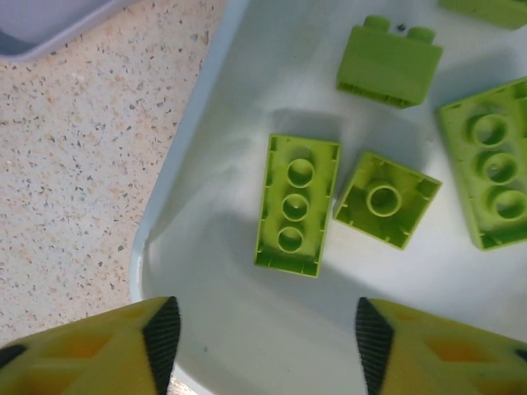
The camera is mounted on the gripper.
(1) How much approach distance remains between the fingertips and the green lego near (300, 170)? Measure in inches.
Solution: Approx. 2.6 inches.
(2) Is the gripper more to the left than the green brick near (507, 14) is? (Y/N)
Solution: Y
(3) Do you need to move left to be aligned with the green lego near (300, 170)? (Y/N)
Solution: N
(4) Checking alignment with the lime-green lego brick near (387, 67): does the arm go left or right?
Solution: Right, as far as I can tell.
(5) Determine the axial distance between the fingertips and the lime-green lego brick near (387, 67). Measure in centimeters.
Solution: That'd be 5.3 centimeters.
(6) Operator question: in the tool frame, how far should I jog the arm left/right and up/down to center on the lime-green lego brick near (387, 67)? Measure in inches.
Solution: Go 1.6 inches right and 2.5 inches up.
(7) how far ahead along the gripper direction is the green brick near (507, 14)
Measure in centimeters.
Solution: Looks like 6.7 centimeters.
